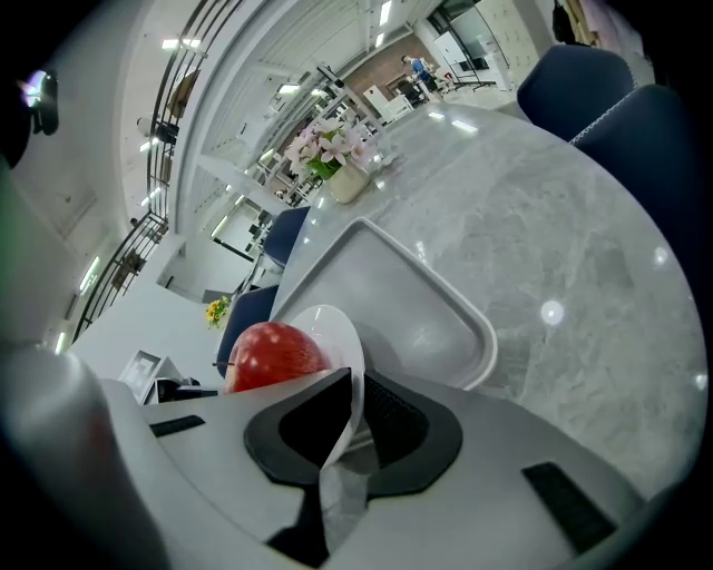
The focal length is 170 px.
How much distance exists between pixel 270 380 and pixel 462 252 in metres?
0.20

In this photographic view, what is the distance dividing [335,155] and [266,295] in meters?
0.47

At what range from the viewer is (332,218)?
42.2 cm

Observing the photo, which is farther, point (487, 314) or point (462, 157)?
point (462, 157)

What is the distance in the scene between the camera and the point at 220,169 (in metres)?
1.85

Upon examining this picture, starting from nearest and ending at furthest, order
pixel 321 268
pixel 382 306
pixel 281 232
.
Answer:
pixel 382 306 < pixel 321 268 < pixel 281 232

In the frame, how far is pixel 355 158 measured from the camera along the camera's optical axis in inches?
11.45

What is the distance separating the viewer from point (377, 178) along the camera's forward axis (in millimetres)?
355

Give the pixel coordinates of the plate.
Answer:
(334, 330)

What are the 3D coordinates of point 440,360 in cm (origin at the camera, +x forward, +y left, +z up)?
(11.1, -6.1, -5.4)

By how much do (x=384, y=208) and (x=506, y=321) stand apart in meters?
0.24

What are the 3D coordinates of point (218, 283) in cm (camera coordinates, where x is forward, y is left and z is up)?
(386.6, 383.0, 11.0)

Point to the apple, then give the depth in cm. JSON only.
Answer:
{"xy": [273, 354], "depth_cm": 10.8}

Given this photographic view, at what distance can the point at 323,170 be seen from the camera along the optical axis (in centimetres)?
34.0

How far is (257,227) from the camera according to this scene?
5603 millimetres

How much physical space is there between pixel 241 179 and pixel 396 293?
10.375 feet

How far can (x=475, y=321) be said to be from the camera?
0.10m

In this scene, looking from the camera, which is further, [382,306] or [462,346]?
[382,306]

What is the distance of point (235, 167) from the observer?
1941 mm
